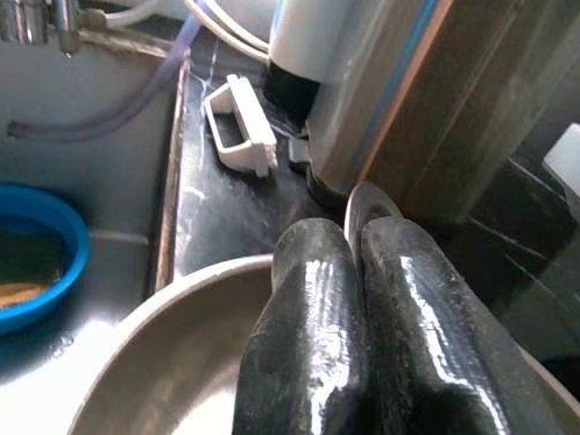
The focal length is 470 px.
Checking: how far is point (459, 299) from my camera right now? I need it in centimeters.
Looks like 6.4 cm.

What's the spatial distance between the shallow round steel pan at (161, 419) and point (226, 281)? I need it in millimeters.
It comes to 52 mm.

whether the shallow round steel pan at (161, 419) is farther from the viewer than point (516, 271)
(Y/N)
N

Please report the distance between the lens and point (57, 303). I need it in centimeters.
That's 42.3 cm.

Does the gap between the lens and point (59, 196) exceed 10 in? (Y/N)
Y

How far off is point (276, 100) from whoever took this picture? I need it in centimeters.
The depth is 36.5 cm.

